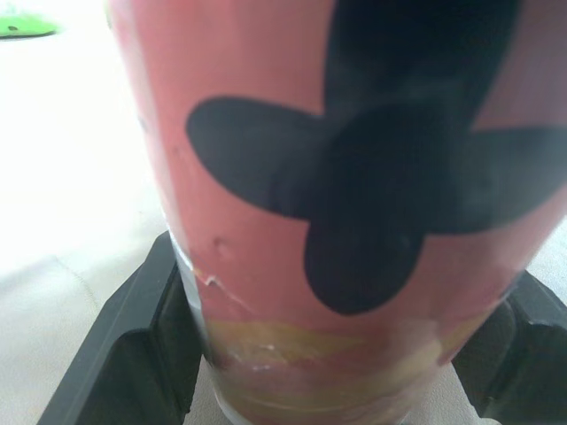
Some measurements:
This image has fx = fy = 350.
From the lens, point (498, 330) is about 6 cm away.
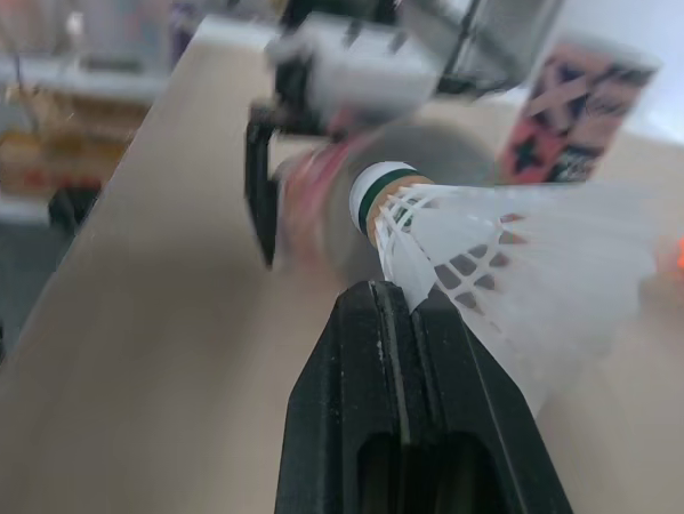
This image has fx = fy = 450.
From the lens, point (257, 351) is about 23 cm away.
